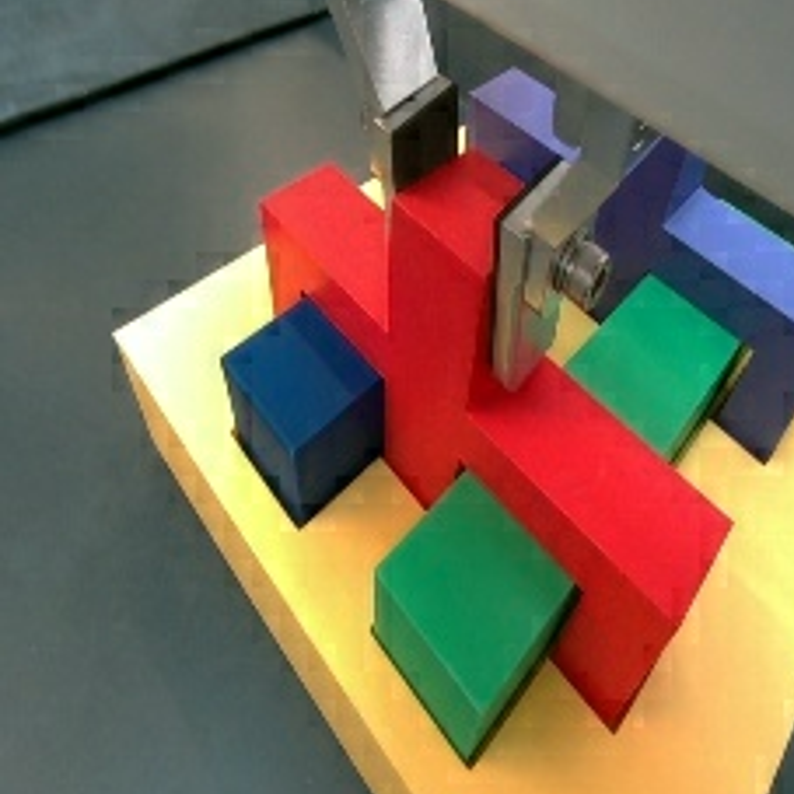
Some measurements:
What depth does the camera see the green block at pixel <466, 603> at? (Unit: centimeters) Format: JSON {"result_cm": 13.4}
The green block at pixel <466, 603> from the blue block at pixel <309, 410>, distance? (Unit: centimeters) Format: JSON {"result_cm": 6.2}
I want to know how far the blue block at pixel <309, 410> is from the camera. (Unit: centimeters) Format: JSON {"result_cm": 15.8}
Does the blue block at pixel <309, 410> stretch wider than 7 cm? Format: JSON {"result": false}
